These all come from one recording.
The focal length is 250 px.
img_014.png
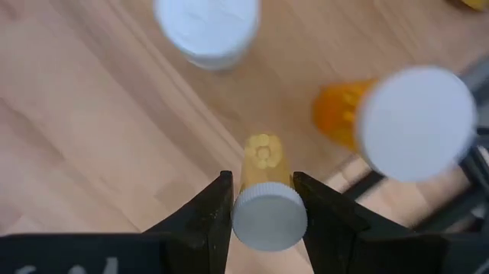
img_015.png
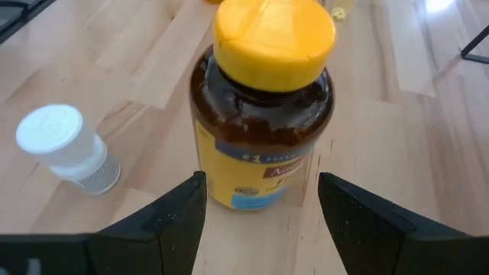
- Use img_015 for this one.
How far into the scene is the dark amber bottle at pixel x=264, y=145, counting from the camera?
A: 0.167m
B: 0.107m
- B
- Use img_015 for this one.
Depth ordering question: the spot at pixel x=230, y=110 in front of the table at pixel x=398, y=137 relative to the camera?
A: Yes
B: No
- A
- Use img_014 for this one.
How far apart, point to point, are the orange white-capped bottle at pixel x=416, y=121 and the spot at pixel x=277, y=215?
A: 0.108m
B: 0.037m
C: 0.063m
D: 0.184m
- C
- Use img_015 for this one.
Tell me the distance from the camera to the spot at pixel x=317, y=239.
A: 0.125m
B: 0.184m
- B
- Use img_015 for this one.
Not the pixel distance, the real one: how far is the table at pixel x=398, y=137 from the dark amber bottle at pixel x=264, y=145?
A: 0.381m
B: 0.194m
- B
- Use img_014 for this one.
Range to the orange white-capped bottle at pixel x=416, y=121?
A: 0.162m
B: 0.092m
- B
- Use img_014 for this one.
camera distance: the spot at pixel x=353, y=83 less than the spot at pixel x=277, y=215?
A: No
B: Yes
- A
